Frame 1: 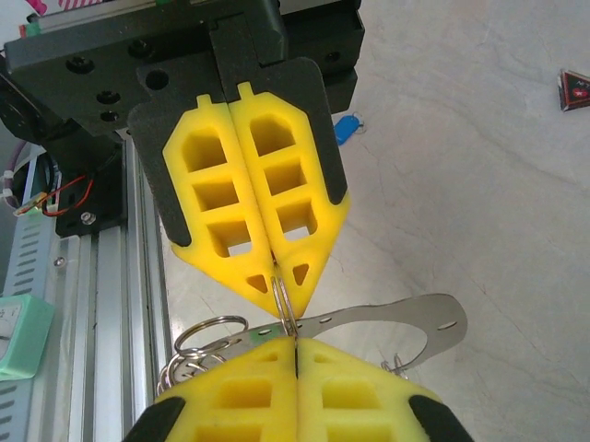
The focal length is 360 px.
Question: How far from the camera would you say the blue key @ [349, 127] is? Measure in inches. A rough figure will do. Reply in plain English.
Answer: The estimated depth of the blue key @ [349, 127] from the camera is 16 inches.

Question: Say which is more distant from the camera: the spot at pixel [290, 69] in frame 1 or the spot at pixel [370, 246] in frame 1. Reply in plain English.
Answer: Between the spot at pixel [290, 69] in frame 1 and the spot at pixel [370, 246] in frame 1, the more distant from the lens is the spot at pixel [370, 246] in frame 1.

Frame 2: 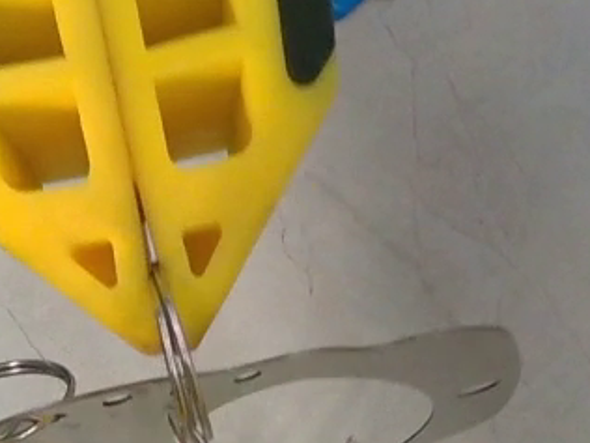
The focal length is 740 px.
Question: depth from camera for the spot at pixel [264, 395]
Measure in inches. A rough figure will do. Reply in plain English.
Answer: Judging by eye, the spot at pixel [264, 395] is 11 inches from the camera.

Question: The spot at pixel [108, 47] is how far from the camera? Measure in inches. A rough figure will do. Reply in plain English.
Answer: The spot at pixel [108, 47] lies at roughly 3 inches from the camera.

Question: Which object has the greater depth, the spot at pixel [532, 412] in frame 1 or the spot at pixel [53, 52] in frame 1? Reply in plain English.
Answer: Seen from the camera, of the spot at pixel [532, 412] in frame 1 and the spot at pixel [53, 52] in frame 1 the further one is the spot at pixel [532, 412] in frame 1.

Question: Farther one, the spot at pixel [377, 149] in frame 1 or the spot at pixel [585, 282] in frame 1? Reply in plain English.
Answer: From the camera's viewpoint, the farther of the spot at pixel [377, 149] in frame 1 and the spot at pixel [585, 282] in frame 1 is the spot at pixel [377, 149] in frame 1.

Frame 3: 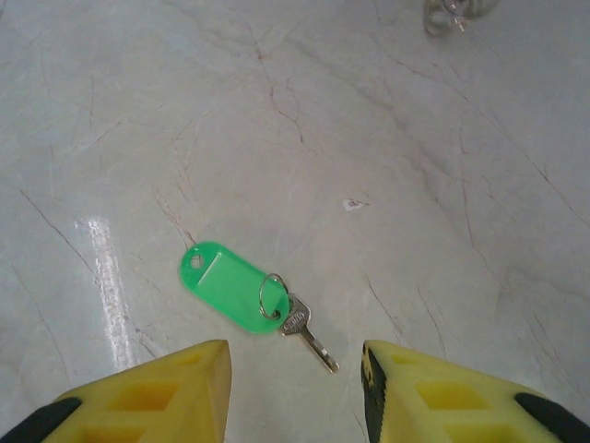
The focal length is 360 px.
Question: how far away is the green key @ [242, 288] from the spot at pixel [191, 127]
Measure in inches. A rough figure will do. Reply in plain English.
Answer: The vector from the spot at pixel [191, 127] to the green key @ [242, 288] has a length of 3 inches.

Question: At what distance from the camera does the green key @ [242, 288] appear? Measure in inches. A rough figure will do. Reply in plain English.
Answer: In camera coordinates, the green key @ [242, 288] has a depth of 6 inches.

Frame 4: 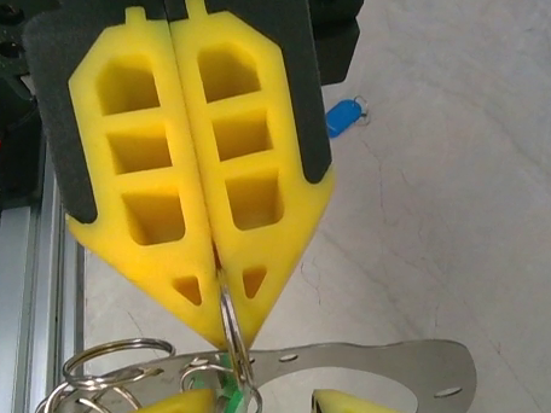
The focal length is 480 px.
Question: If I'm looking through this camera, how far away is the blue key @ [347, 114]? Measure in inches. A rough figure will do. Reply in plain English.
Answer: Relative to the camera, the blue key @ [347, 114] sits at a depth of 16 inches.

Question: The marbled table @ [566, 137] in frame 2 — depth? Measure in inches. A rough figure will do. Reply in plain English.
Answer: Judging by eye, the marbled table @ [566, 137] in frame 2 is 14 inches from the camera.

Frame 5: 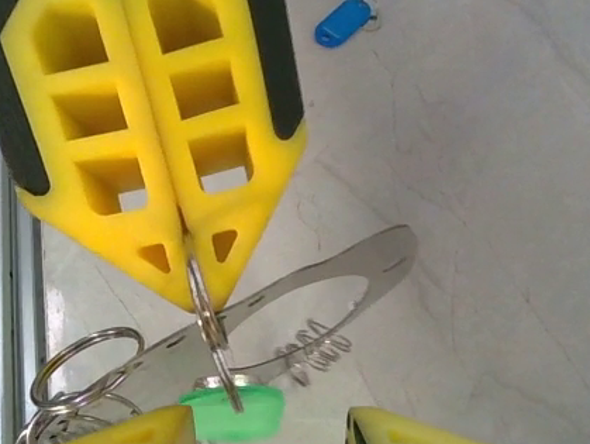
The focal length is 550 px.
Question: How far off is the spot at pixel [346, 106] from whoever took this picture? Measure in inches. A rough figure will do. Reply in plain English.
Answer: The camera sees the spot at pixel [346, 106] at a depth of 14 inches.

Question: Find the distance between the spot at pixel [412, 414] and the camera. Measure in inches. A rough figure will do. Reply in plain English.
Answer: The spot at pixel [412, 414] lies at roughly 11 inches from the camera.

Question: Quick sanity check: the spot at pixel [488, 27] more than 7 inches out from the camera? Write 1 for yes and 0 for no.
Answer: 1

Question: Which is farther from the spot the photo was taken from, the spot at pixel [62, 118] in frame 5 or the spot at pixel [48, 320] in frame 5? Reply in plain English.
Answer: Between the spot at pixel [62, 118] in frame 5 and the spot at pixel [48, 320] in frame 5, the greater distance from the camera belongs to the spot at pixel [48, 320] in frame 5.

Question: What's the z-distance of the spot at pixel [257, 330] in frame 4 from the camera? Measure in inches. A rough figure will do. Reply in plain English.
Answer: The spot at pixel [257, 330] in frame 4 has a depth from the camera of 4 inches.

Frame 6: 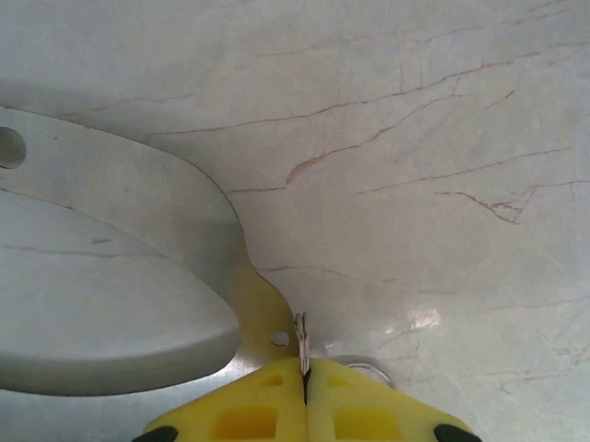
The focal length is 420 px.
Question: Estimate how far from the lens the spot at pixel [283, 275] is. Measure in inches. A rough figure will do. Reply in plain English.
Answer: Judging by eye, the spot at pixel [283, 275] is 4 inches from the camera.

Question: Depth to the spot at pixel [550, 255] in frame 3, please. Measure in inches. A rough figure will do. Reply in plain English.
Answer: The camera sees the spot at pixel [550, 255] in frame 3 at a depth of 6 inches.

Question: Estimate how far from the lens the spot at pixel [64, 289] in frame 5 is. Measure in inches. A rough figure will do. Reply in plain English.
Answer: The camera's distance to the spot at pixel [64, 289] in frame 5 comes out to 12 inches.

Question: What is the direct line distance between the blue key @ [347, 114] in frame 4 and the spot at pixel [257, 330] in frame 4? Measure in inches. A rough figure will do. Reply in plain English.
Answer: Going straight from the blue key @ [347, 114] in frame 4 to the spot at pixel [257, 330] in frame 4 covers 13 inches.

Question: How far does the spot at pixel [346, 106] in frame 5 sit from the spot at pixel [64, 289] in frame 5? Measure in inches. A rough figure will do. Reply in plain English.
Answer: The segment joining the spot at pixel [64, 289] in frame 5 and the spot at pixel [346, 106] in frame 5 has a length of 8 inches.

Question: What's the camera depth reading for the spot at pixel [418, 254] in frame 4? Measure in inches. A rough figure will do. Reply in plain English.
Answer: Along the camera's viewing axis, the spot at pixel [418, 254] in frame 4 is 13 inches out.

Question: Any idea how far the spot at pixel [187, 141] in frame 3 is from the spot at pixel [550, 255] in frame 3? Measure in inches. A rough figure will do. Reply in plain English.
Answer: As the crow flies, the spot at pixel [187, 141] in frame 3 to the spot at pixel [550, 255] in frame 3 is 7 inches.

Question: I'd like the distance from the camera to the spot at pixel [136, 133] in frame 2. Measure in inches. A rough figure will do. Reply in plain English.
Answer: The camera sees the spot at pixel [136, 133] in frame 2 at a depth of 3 inches.

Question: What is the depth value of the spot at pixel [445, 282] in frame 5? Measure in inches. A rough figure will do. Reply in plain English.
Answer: The picture puts the spot at pixel [445, 282] in frame 5 at a depth of 12 inches.

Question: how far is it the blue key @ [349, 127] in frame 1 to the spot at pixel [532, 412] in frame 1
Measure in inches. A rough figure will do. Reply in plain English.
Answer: Between the blue key @ [349, 127] in frame 1 and the spot at pixel [532, 412] in frame 1, the distance is 12 inches.

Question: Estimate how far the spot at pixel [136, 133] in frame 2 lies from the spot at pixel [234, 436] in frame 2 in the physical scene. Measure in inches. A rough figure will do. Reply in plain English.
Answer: From the spot at pixel [234, 436] in frame 2 to the spot at pixel [136, 133] in frame 2 it is 8 inches.

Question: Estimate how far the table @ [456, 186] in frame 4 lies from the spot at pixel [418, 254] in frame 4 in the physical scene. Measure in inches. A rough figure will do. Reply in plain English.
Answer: The Euclidean distance from the spot at pixel [418, 254] in frame 4 to the table @ [456, 186] in frame 4 measures 3 inches.

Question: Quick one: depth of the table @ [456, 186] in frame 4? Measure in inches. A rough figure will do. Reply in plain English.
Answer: The distance between the lens and the table @ [456, 186] in frame 4 is 15 inches.

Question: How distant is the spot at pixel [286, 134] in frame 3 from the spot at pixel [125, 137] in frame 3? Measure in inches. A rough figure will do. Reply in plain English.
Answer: Measured in 3D, the distance from the spot at pixel [125, 137] in frame 3 to the spot at pixel [286, 134] in frame 3 is 3 inches.

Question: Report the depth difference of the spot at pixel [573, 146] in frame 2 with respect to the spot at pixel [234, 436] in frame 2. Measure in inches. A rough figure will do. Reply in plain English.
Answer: The extra depth of the spot at pixel [573, 146] in frame 2 over the spot at pixel [234, 436] in frame 2 is 4 inches.

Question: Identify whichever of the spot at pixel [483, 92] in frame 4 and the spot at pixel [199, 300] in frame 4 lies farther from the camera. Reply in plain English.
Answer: Of the spot at pixel [483, 92] in frame 4 and the spot at pixel [199, 300] in frame 4, the camera is farther from the spot at pixel [483, 92] in frame 4.

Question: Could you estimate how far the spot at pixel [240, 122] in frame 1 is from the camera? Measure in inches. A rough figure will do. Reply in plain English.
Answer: The distance from the camera to the spot at pixel [240, 122] in frame 1 is 4 inches.

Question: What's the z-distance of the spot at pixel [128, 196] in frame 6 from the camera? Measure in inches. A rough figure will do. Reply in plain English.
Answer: The spot at pixel [128, 196] in frame 6 is at a depth of 4 inches.

